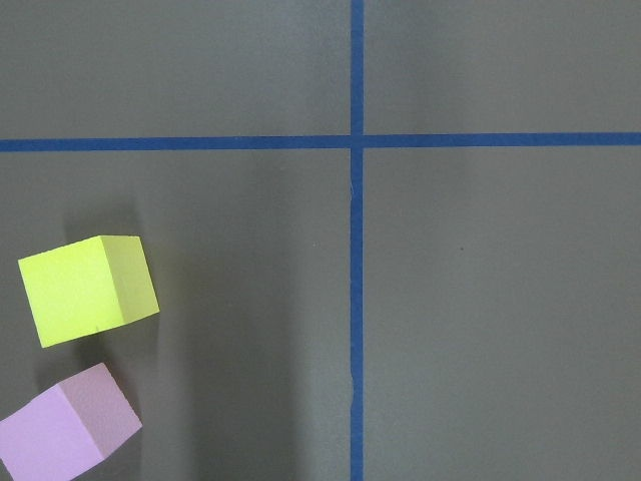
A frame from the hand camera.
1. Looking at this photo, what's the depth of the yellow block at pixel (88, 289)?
Approximately 310 mm.
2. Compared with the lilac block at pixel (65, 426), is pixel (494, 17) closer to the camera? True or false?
False.
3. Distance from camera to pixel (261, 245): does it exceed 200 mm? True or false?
True.
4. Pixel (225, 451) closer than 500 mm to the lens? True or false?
True.
